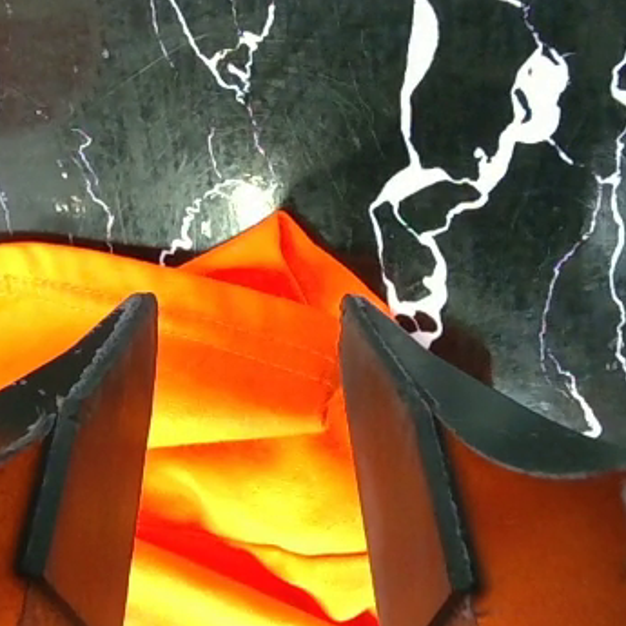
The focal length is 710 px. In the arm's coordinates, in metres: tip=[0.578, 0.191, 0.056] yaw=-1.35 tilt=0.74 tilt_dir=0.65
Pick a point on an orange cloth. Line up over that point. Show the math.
Orange cloth: at (251, 541)
Going straight down, the gripper lands at: (288, 271)
Offset right in the picture ≈ -0.007 m
Offset up in the picture ≈ -0.074 m
Picture right, in the arm's axes = (cos(yaw), sin(yaw)) = (cos(-1.35), sin(-1.35)) = (0.219, -0.976)
Picture up, in the arm's axes = (-sin(yaw), cos(yaw)) = (0.976, 0.219)
Move = offset right × picture right + offset up × picture up = -0.007 × (0.219, -0.976) + (-0.074) × (0.976, 0.219) = (-0.074, -0.009) m
New position = tip + move = (0.578, 0.191) + (-0.074, -0.009) = (0.504, 0.182) m
Distance to move = √((-0.074)² + (-0.009)²) = 0.075 m
Already lined up (within 0.02 m)? 0.075 ≥ 0.02, so no
